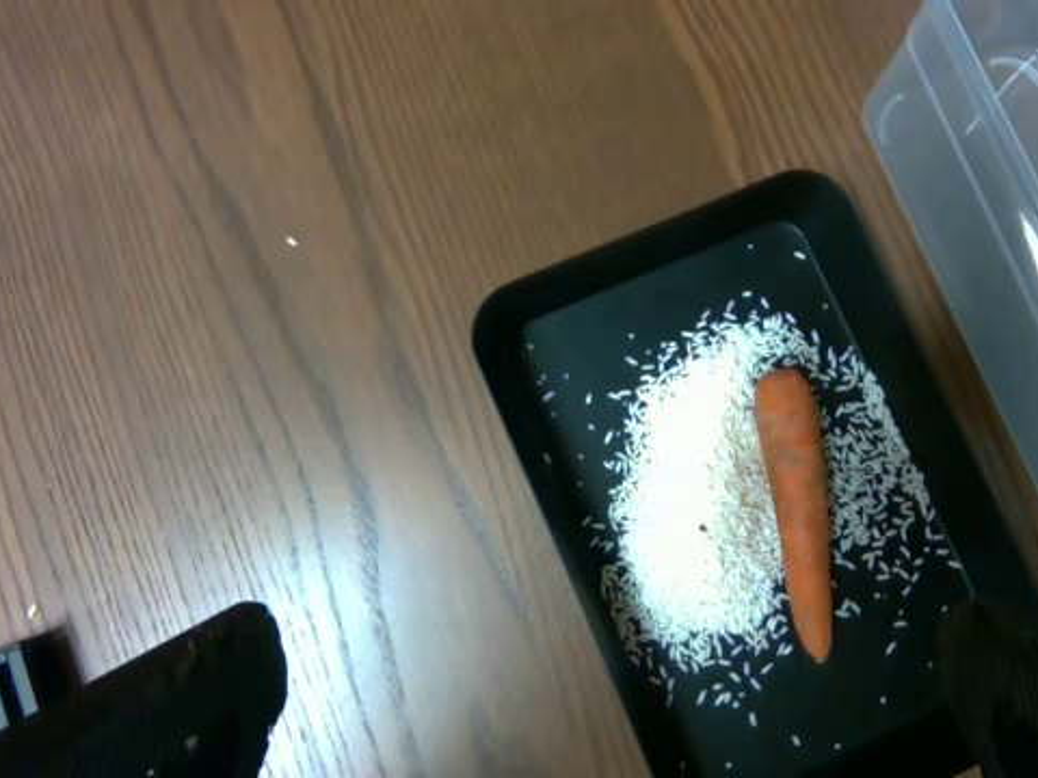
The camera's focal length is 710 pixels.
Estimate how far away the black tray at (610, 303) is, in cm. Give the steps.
Actual size ~ 20.0 cm
Opposite edges: (579, 594), (956, 432)
Size in the image = sqrt((956 - 579)**2 + (594 - 432)**2) = 410 px
Distance = focal length * actual size / size in the image = 710 * 20.0 / 410 = 34.6 cm
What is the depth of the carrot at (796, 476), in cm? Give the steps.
Actual size ~ 13.7 cm
Opposite edges: (779, 369), (827, 655)
Size in the image = sqrt((827 - 779)**2 + (655 - 369)**2) = 290 px
Distance = focal length * actual size / size in the image = 710 * 13.7 / 290 = 33.5 cm
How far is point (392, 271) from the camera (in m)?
0.354
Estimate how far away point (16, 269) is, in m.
0.347
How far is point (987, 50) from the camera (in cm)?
38.0
